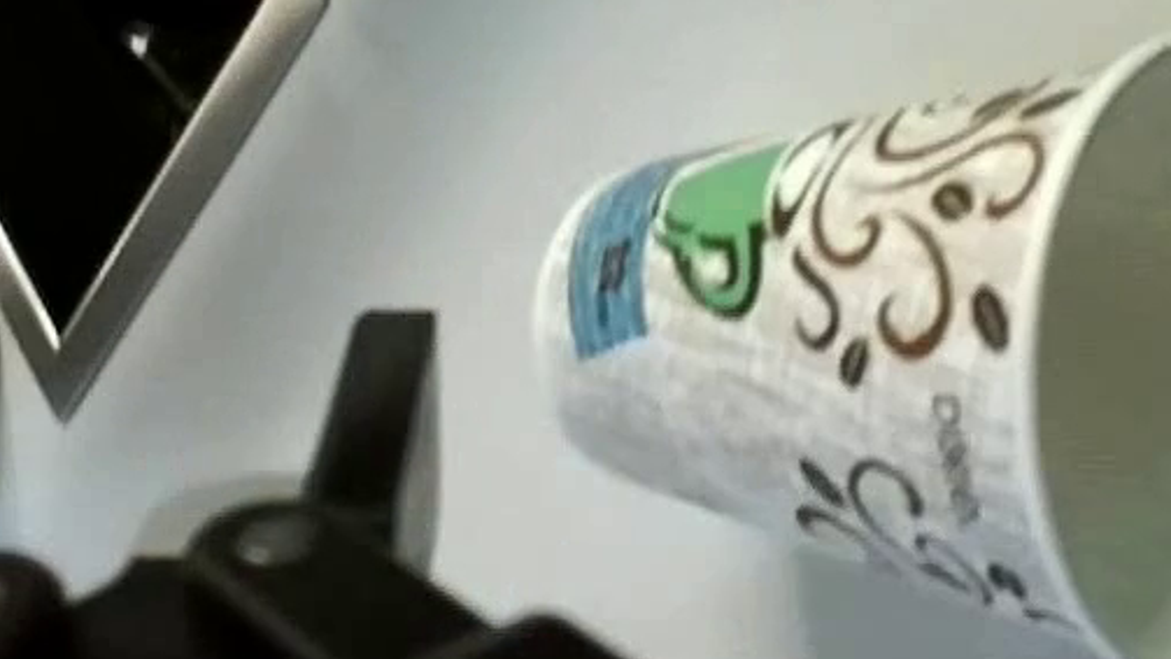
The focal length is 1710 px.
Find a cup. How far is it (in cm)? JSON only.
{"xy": [964, 334], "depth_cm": 20.7}
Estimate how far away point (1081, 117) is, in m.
0.207
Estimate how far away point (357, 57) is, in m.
0.412
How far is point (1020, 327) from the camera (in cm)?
19.8
